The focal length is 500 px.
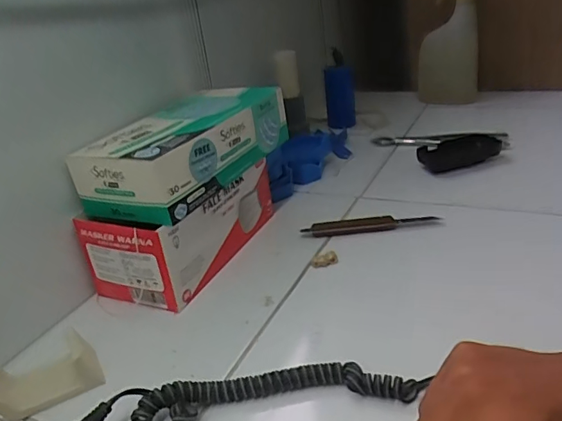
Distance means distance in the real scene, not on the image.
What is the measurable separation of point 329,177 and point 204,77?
214mm

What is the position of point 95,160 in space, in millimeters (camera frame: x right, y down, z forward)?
(-160, -43, 427)

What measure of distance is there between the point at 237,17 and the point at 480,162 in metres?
0.537

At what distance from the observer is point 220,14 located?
956 mm

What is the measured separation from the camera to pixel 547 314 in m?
0.616

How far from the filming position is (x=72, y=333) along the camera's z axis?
15.99 inches

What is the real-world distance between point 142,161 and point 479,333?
46.4cm

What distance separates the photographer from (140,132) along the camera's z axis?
47.7 centimetres

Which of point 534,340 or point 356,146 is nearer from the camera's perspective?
point 534,340

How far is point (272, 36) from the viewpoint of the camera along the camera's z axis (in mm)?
918

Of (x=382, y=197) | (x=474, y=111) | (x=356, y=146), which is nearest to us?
(x=382, y=197)

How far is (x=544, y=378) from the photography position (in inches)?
9.79

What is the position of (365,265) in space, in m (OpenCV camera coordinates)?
(0.096, 0.062, 0.564)

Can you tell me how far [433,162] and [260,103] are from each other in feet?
0.870

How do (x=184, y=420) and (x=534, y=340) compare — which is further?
(x=534, y=340)

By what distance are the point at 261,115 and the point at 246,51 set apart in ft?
1.788

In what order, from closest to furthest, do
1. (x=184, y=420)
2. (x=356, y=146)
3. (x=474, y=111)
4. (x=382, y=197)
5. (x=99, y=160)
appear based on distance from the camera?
(x=184, y=420), (x=99, y=160), (x=382, y=197), (x=356, y=146), (x=474, y=111)

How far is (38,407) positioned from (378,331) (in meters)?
0.392

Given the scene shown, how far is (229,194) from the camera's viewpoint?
50.6cm

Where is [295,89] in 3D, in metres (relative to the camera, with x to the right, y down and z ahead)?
(0.023, -0.185, 0.757)

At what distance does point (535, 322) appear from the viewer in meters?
0.620

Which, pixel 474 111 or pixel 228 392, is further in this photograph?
pixel 474 111

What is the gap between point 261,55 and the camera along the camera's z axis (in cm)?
99.6
